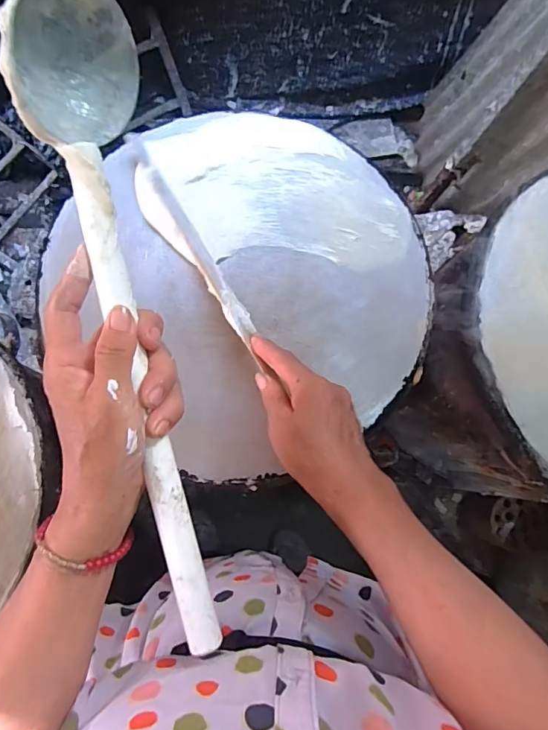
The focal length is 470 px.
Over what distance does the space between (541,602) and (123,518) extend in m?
0.818

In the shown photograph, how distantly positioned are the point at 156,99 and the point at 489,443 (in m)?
1.350

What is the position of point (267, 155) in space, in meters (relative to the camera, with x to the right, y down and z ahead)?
(-0.011, -0.220, 0.496)

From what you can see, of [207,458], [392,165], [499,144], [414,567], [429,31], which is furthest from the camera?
[392,165]

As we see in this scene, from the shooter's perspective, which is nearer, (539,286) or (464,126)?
(539,286)

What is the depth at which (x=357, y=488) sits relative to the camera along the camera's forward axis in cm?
32.4

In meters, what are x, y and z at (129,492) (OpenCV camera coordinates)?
(-0.085, 0.073, 0.260)

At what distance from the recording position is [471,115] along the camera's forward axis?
1.203 metres

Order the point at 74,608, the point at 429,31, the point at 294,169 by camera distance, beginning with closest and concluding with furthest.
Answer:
1. the point at 74,608
2. the point at 294,169
3. the point at 429,31

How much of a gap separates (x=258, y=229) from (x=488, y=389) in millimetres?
271

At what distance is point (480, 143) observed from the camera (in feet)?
3.681

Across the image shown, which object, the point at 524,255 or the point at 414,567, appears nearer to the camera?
the point at 414,567

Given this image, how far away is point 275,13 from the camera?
121.0cm

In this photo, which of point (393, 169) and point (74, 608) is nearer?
point (74, 608)

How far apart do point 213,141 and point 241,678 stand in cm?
47.8

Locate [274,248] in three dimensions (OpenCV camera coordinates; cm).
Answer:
(-0.4, -11.5, 46.5)

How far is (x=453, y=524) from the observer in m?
0.956

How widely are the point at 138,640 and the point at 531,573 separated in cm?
73.5

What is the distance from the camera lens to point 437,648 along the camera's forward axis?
0.284 m

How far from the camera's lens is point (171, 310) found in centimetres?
43.0

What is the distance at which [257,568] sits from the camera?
0.432m

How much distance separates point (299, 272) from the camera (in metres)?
0.464

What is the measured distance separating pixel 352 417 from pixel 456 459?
364 millimetres
